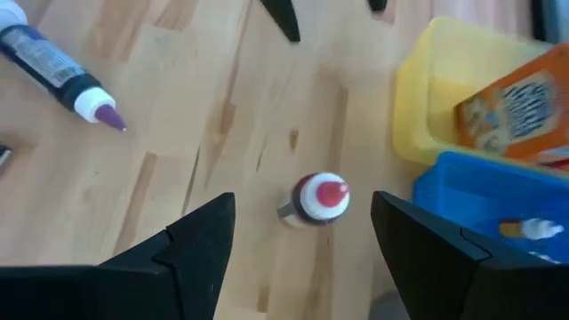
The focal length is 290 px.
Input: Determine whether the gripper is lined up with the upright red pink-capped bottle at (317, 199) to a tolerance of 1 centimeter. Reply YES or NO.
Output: NO
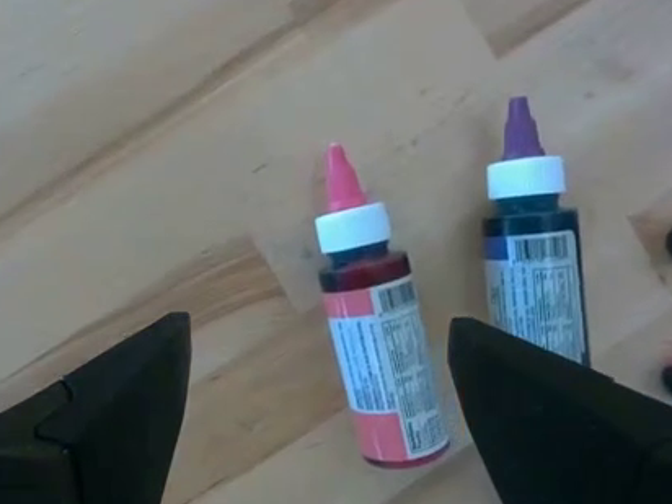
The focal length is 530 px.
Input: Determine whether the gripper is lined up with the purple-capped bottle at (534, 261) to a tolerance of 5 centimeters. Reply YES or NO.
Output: NO
